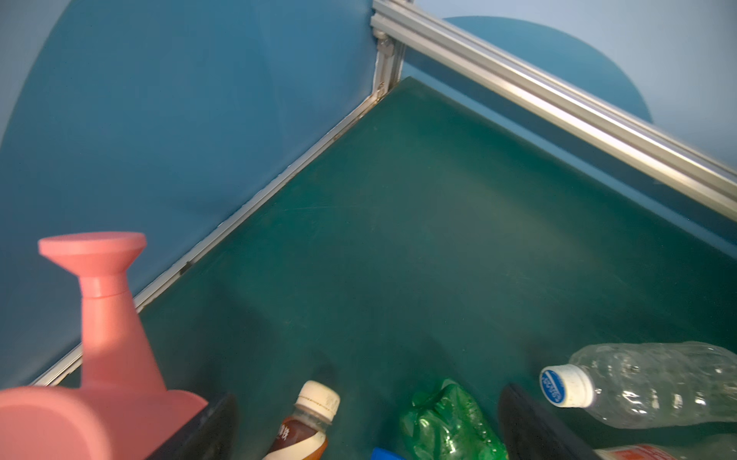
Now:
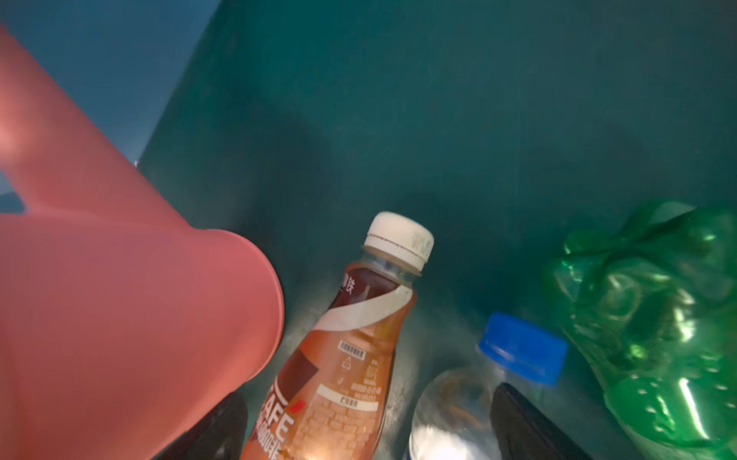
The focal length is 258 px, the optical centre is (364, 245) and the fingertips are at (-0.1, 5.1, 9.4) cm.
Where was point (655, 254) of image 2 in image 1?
[437, 408]
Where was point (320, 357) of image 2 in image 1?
out of view
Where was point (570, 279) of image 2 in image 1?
[411, 422]
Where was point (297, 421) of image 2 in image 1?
out of view
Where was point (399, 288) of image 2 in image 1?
[317, 433]
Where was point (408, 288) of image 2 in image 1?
[323, 433]
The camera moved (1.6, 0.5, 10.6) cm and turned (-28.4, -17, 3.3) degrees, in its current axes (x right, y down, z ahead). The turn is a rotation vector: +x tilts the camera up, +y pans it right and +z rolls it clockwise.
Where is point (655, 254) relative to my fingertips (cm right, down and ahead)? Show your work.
Same point in image 1: (437, 408)
Lens distortion: small
Corrected for the turn = (437, 408) rotated by (28.4, 17, -3.3) degrees = (516, 266)
Parallax in x = 516 - 655 = -139 px
Pixels from centre = 516 - 364 = 152 px
Depth = (focal length * move right - pixels from centre * move ahead) / parallax = (258 * 1.6 - 152 * 10.6) / (-139) = (412.8 - 1611.2) / (-139) = -1198.4 / (-139) = 8.6 cm
Right of the camera = (x - centre x) * depth / focal length = (655 - 364) * 8.6 / 258 = 9.7 cm
Down from the camera = (y - centre y) * depth / focal length = (254 - 245) * 8.6 / 258 = 0.3 cm
From the fingertips = (right, down, depth) - fingertips = (9.7, 0.3, 8.6) - (-0.1, 5.1, 9.4) = (9.8, -4.8, -0.8) cm
Between the fingers? no
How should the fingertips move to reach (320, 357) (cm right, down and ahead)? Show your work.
Same point in image 1: out of view, so can't triangulate
Depth ≈ 10.4 cm
Right of the camera ≈ -1.7 cm
Down from the camera ≈ 4.2 cm
From the fingertips = (right, down, depth) - fingertips = (-1.7, 4.2, 10.4) - (-0.1, 5.1, 9.4) = (-1.6, -0.9, 1.0) cm
Between the fingers? maybe
